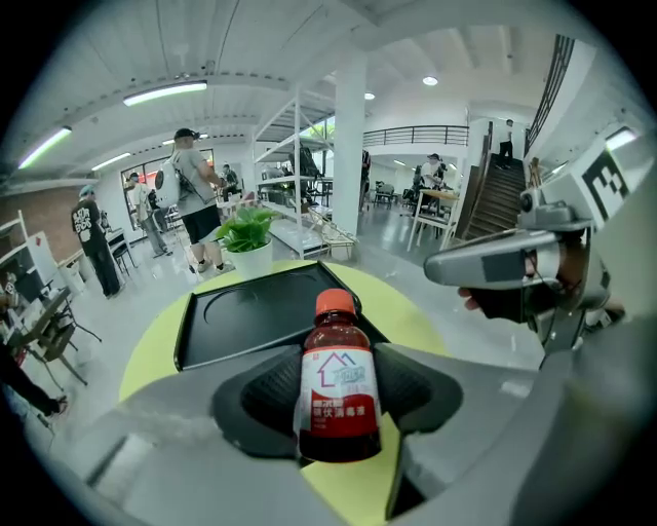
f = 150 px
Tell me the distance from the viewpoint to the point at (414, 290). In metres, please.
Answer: About 1.122 metres.
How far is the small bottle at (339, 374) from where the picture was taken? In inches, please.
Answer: About 3.2 inches.
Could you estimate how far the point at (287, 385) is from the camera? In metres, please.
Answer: About 0.084 metres.
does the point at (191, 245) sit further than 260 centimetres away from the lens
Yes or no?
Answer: No.
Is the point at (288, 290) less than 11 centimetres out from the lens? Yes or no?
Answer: No.
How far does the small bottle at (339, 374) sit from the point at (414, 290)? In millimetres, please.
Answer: About 1224 millimetres.
